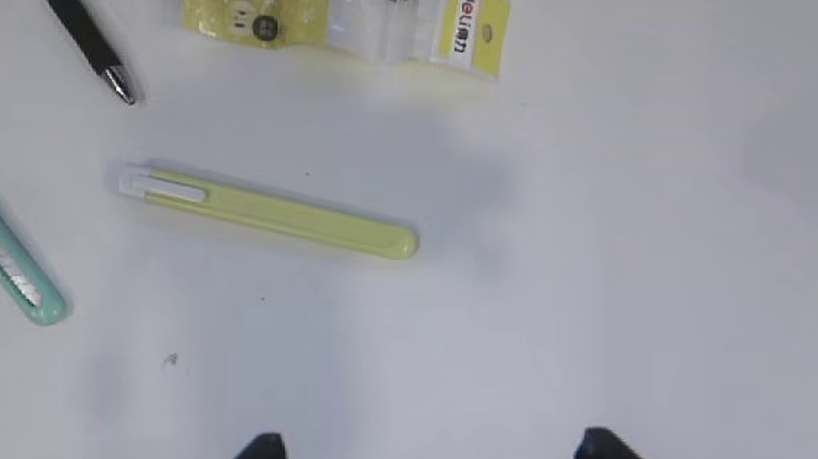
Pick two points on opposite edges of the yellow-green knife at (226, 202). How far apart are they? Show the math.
Real size ≈ 13.0 cm
Edges: (120, 177), (417, 248)
Size in the image = √((417 − 120)² + (248 − 177)²) = 305 px
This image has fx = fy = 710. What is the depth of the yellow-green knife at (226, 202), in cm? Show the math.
Depth = focal length × real size ÷ size in the image = 710 × 13.0 ÷ 305 = 30.3 cm
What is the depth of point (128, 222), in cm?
31.8
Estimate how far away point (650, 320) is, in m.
0.325
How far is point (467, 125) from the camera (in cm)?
31.9
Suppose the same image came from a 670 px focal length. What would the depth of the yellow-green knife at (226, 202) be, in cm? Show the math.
Depth = focal length × real size ÷ size in the image = 670 × 13.0 ÷ 305 = 28.6 cm
